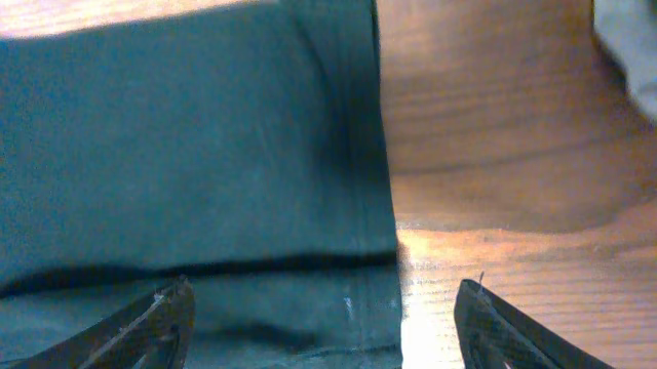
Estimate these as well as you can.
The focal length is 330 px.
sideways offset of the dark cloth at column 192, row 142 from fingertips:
76 mm left
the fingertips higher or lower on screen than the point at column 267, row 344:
higher
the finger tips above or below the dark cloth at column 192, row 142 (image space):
below
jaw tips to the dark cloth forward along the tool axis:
108 mm
